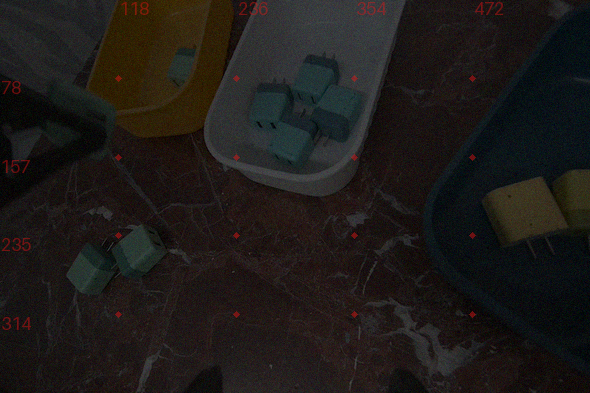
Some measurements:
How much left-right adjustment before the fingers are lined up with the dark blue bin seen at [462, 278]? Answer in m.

0.104 m to the right

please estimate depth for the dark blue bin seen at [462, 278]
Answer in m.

Approximately 0.176 m

